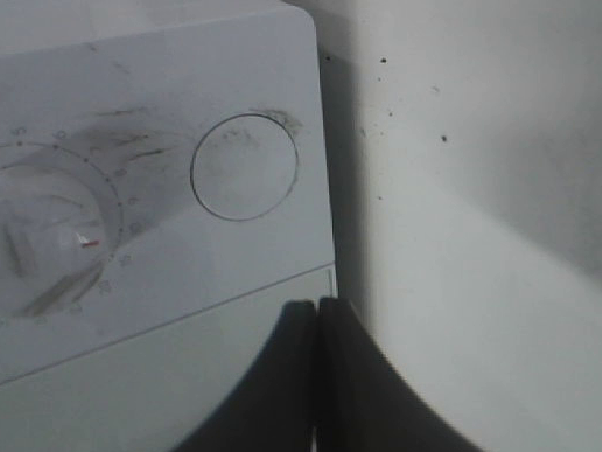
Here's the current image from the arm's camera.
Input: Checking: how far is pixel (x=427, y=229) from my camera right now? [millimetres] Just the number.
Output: 179
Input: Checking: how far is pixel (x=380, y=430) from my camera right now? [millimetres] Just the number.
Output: 74
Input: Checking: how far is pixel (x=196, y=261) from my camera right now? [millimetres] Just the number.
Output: 188
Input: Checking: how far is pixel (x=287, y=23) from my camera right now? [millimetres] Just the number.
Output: 170
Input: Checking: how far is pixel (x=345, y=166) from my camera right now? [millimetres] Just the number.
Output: 221
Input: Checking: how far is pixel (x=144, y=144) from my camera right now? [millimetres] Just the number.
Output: 165
